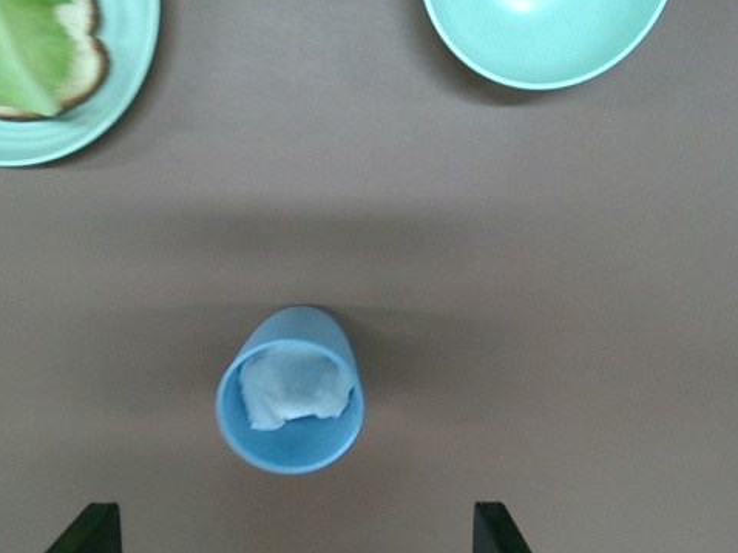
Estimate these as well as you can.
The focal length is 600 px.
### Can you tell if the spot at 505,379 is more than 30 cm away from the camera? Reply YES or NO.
YES

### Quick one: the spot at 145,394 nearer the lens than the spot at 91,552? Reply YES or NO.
NO

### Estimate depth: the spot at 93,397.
42.0 cm

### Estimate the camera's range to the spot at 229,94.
37.4 cm

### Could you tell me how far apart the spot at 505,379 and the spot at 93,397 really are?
29.7 cm

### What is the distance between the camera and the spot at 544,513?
46.2 cm

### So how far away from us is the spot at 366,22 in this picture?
36.7 cm

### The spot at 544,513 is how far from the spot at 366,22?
37.6 cm

